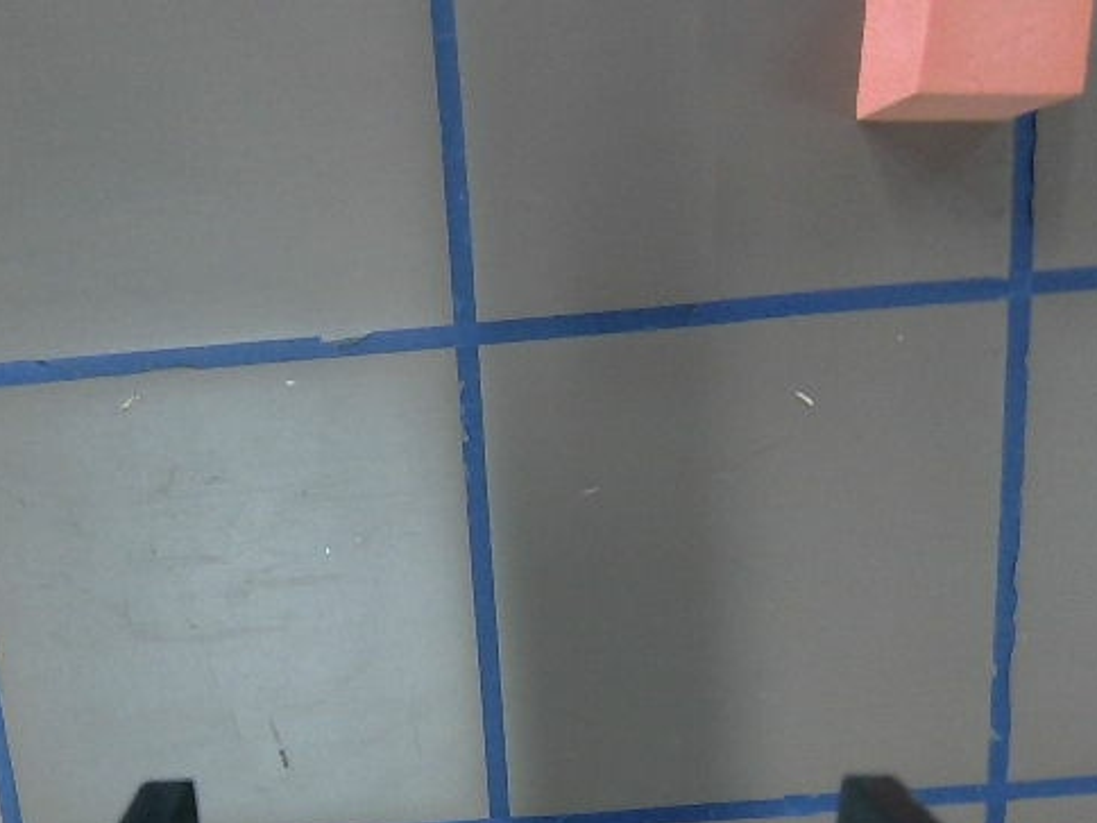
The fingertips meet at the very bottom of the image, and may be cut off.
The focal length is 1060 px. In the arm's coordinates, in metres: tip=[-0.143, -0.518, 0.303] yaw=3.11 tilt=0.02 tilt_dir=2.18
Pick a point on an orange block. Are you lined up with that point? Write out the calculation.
Orange block: pixel (937, 57)
Where the gripper would land: (475, 469)
Gap right in the picture ≈ 0.167 m
Gap up in the picture ≈ 0.158 m
Picture right, in the arm's axes = (cos(yaw), sin(yaw)) = (cos(3.11), sin(3.11)) = (-1.000, 0.032)
Picture up, in the arm's axes = (-sin(yaw), cos(yaw)) = (-0.032, -1.000)
Move = gap right × picture right + gap up × picture up = 0.167 × (-1.000, 0.032) + 0.158 × (-0.032, -1.000) = (-0.172, -0.153) m
New position = tip + move = (-0.143, -0.518) + (-0.172, -0.153) = (-0.315, -0.671) m
Distance to move = √((-0.172)² + (-0.153)²) = 0.230 m
Lined up (within 0.02 m)? 0.230 ≥ 0.02, so no
